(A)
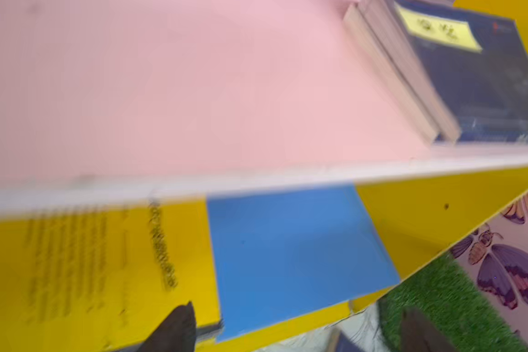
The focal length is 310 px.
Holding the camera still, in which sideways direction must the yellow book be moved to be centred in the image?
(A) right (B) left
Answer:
A
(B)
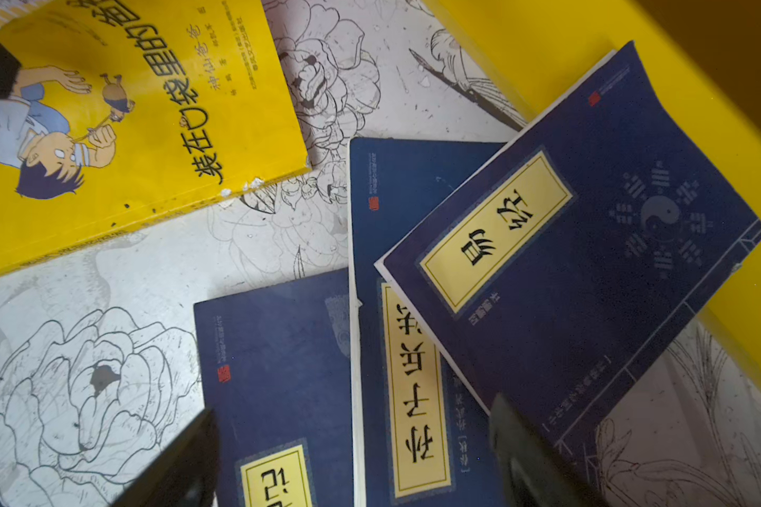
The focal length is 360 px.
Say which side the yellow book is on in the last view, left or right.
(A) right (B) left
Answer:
B
